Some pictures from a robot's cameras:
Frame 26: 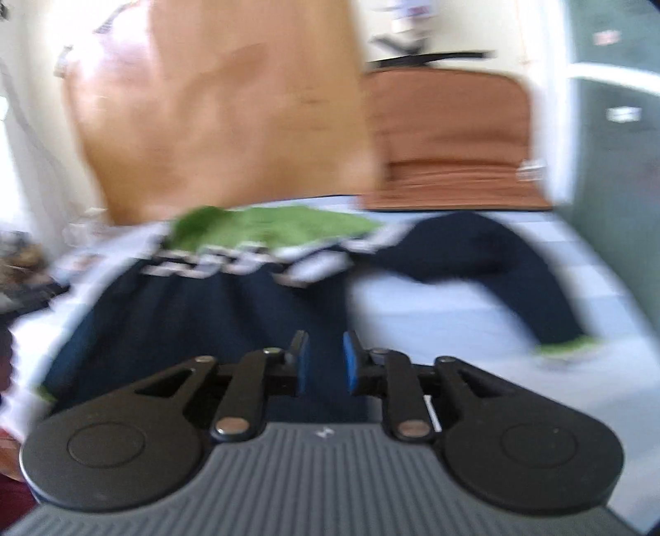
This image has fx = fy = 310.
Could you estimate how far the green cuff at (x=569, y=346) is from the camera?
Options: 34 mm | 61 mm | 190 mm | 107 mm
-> 190 mm
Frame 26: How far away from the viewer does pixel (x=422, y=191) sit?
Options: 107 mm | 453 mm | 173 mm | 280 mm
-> 453 mm
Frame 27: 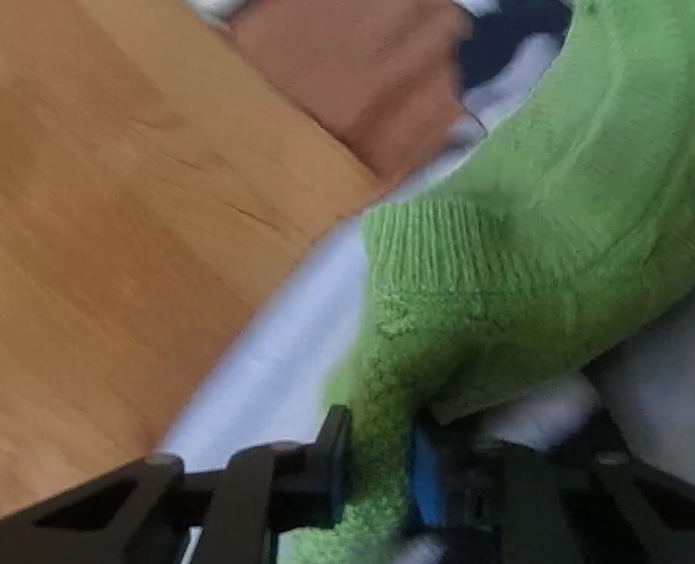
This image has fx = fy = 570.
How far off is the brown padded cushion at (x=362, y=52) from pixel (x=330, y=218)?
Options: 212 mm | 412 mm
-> 212 mm
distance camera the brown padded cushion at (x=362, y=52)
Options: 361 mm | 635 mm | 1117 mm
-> 635 mm
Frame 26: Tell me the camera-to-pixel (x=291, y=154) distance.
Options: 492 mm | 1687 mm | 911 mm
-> 492 mm
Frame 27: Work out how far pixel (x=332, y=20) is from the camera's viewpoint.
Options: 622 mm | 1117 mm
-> 622 mm
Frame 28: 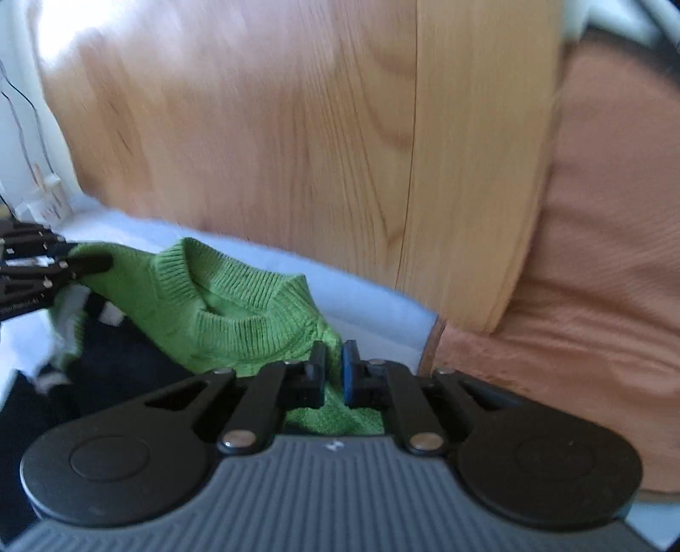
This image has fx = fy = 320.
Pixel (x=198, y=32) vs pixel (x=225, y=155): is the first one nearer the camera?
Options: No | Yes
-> Yes
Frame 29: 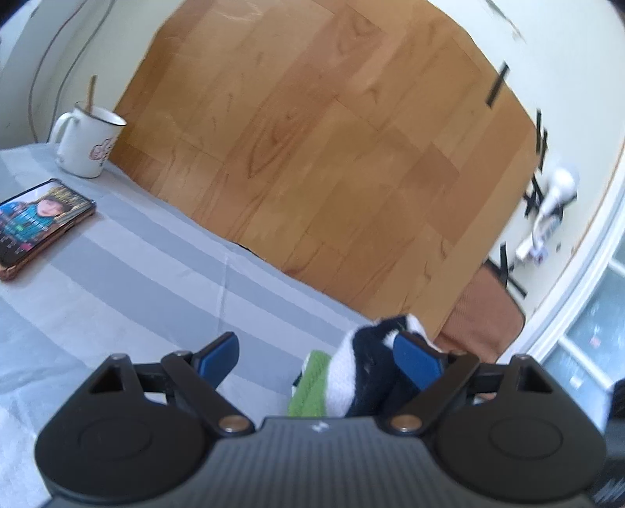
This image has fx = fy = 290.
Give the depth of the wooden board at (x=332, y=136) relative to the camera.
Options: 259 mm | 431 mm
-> 431 mm
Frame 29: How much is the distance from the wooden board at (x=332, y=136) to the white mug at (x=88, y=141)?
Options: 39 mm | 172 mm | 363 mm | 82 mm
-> 363 mm
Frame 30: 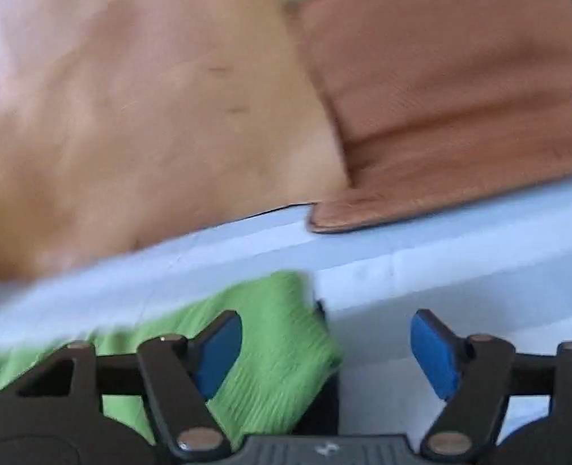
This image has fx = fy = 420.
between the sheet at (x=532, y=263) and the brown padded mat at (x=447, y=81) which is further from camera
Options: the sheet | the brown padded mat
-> the brown padded mat
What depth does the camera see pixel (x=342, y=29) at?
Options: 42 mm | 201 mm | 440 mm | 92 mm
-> 440 mm
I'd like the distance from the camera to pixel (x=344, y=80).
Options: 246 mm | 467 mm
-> 467 mm
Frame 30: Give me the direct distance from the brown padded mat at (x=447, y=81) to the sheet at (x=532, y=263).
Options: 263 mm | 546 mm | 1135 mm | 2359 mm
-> 263 mm
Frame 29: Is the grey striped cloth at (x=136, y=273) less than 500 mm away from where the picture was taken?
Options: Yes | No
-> Yes
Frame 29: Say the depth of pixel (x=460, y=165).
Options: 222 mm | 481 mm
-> 481 mm
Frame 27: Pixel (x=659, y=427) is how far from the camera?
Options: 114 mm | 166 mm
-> 166 mm
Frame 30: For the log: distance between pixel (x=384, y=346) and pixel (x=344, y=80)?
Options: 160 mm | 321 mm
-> 321 mm
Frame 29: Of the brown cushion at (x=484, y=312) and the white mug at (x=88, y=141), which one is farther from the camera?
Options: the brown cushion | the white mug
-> the brown cushion
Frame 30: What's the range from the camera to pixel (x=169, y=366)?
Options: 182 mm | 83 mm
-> 83 mm
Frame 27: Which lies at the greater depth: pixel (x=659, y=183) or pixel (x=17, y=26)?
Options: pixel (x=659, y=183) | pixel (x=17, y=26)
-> pixel (x=17, y=26)
